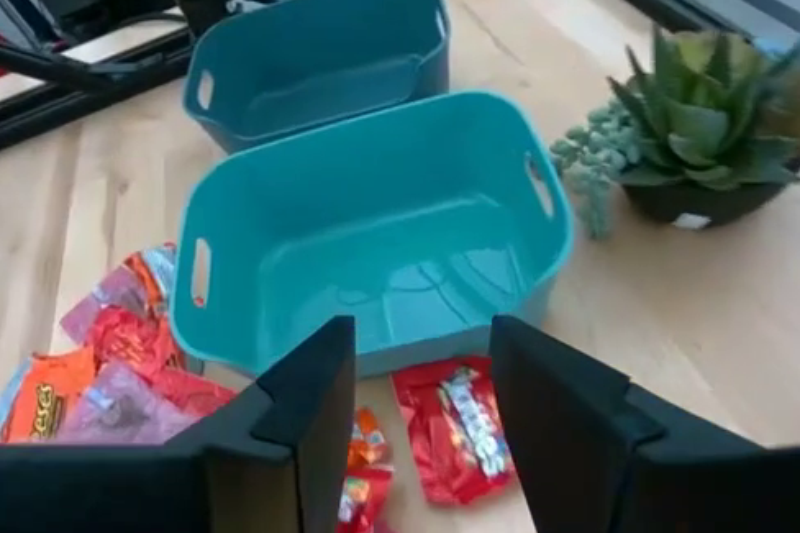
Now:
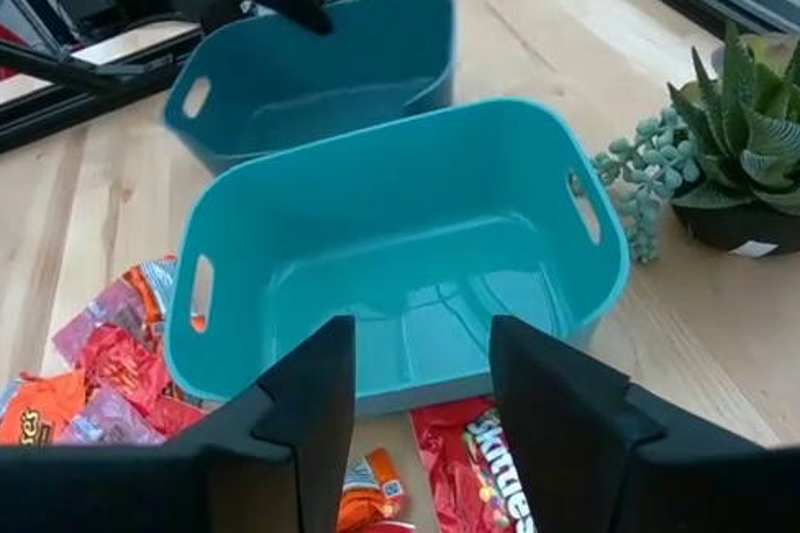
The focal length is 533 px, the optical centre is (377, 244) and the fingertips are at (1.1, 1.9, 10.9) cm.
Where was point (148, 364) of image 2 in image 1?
[152, 340]
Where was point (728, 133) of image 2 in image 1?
[660, 119]
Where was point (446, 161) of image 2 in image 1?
[422, 149]
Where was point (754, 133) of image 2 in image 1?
[676, 119]
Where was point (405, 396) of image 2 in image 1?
[384, 355]
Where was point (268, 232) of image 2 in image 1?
[262, 217]
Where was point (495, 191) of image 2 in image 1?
[465, 175]
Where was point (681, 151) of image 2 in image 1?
[623, 136]
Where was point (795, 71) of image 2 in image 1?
[714, 65]
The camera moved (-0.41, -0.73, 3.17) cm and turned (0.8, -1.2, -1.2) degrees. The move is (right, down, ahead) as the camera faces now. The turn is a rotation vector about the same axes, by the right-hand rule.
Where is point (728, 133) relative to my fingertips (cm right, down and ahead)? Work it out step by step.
Same point in image 1: (660, 119)
Lens distortion: small
Without the rotation = (660, 119) rotated by (-0.8, 1.2, 1.2) degrees = (676, 132)
Shift in x = 676 - 728 = -52 px
Pixels from centre = 676 - 377 = 299 px
Depth = (focal length * move right - pixels from centre * move ahead) / shift = (533 * (-0.41) - 299 * 3.17) / (-52) = (-218.53 - 947.83) / (-52) = -1166.36 / (-52) = 22.4 cm
Right of the camera: about 14.9 cm
Down from the camera: about -4.7 cm
From the fingertips = (right, down, depth) - fingertips = (14.9, -4.7, 22.4) - (1.1, 1.9, 10.9) = (13.8, -6.6, 11.5) cm
Between the fingers? no
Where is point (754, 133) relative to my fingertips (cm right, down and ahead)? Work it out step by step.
Same point in image 1: (676, 119)
Lens distortion: small
Without the rotation = (676, 119) rotated by (-0.8, 1.2, 1.2) degrees = (692, 132)
Shift in x = 692 - 754 = -62 px
Pixels from centre = 692 - 377 = 315 px
Depth = (focal length * move right - pixels from centre * move ahead) / shift = (533 * (-0.41) - 315 * 3.17) / (-62) = (-218.53 - 998.55) / (-62) = -1217.08 / (-62) = 19.6 cm
Right of the camera: about 14.0 cm
Down from the camera: about -4.1 cm
From the fingertips = (right, down, depth) - fingertips = (14.0, -4.1, 19.6) - (1.1, 1.9, 10.9) = (12.9, -6.0, 8.7) cm
Between the fingers? no
